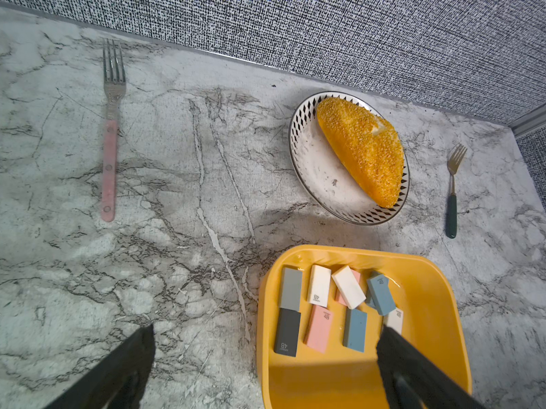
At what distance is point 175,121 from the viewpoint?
0.294 m

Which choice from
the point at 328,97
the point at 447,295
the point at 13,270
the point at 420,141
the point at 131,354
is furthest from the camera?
the point at 420,141

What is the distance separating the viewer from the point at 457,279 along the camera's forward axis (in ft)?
1.261

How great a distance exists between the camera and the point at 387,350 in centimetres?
8.4

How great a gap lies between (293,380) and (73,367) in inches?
8.39

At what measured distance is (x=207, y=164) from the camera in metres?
0.292

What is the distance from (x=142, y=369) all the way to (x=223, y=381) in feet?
0.615

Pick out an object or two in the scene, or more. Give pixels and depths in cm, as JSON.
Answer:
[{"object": "pink-handled fork", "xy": [109, 166], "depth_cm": 24.4}]

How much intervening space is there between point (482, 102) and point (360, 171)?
467 millimetres

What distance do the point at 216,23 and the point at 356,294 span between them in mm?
405

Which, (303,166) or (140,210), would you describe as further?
(303,166)

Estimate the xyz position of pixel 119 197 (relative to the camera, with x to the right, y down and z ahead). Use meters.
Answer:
(-0.171, -0.007, 0.244)

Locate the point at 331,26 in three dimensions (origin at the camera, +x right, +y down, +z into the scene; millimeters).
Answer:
(90, -260, 367)

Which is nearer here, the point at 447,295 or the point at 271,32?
the point at 447,295

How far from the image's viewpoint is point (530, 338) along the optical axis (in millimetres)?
405

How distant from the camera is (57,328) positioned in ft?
0.641

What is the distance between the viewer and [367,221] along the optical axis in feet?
1.042

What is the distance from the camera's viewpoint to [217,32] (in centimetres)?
34.9
